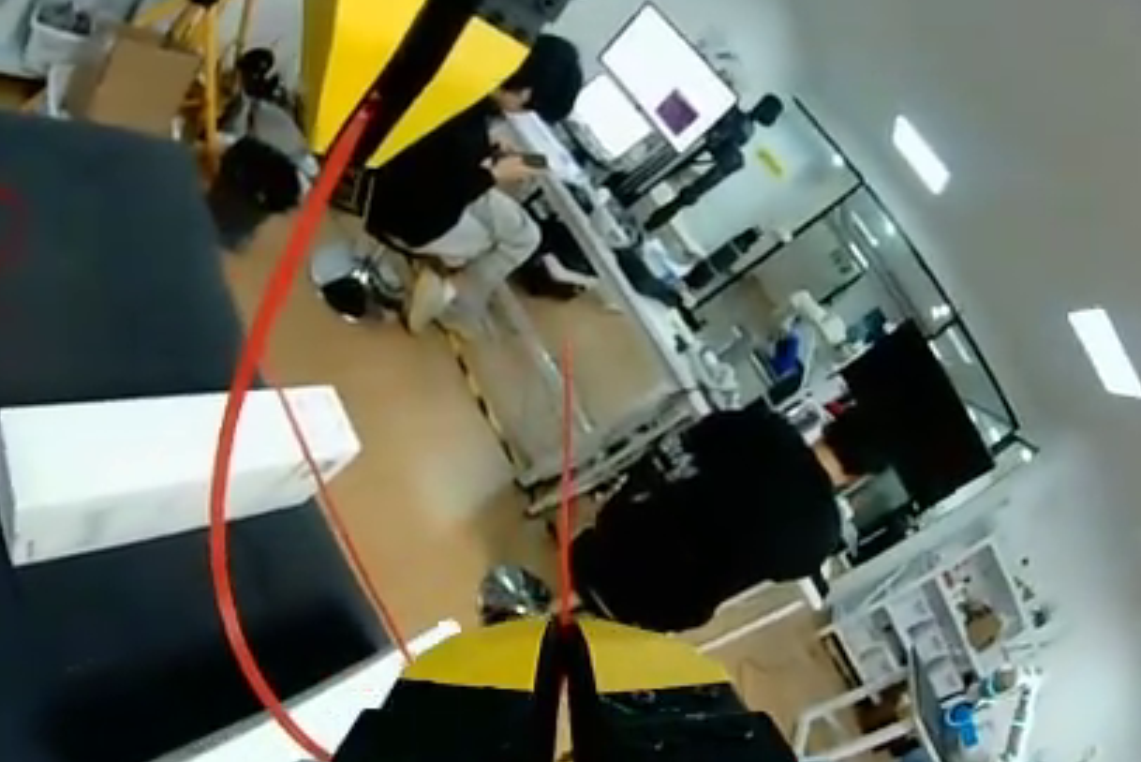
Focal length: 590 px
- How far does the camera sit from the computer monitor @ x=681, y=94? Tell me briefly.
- Approximately 2.185 m.
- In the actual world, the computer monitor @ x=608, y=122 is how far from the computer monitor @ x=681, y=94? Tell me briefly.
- Straight line: 0.347 m.
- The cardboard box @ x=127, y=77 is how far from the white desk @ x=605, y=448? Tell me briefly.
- 1.850 m or so.
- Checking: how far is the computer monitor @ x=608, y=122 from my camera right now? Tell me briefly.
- Maybe 2.375 m.
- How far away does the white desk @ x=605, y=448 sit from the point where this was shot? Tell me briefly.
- Depth: 2.049 m.
